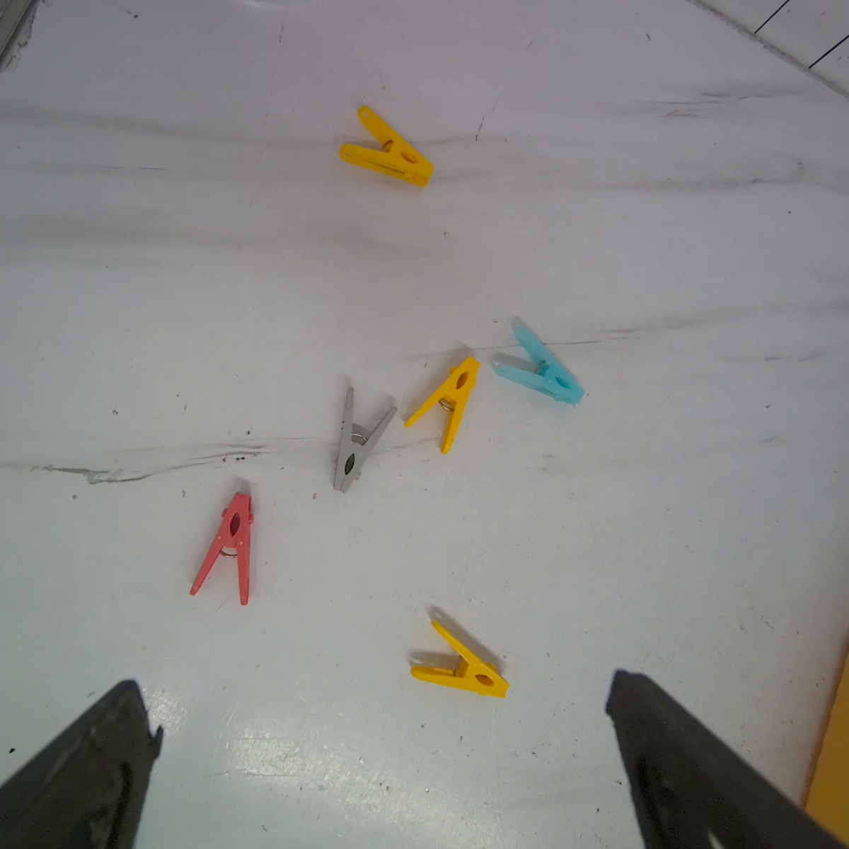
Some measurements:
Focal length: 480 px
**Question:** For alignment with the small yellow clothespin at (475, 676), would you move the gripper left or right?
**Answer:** right

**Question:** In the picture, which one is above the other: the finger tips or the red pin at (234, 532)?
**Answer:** The red pin at (234, 532).

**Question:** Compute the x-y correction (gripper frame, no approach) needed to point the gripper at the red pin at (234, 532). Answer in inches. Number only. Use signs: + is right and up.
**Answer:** -2.7, -3.1

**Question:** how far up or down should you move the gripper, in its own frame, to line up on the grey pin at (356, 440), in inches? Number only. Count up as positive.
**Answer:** -1.8

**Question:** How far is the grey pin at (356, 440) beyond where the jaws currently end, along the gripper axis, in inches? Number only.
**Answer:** 7.2

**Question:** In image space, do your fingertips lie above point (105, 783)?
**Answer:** Yep.

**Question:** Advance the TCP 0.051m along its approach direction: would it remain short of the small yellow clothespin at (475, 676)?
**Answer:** Yep.

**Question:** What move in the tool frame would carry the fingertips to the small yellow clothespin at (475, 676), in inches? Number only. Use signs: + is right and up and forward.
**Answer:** 2.5, -6.1, 4.7

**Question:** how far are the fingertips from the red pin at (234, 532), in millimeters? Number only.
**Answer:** 180

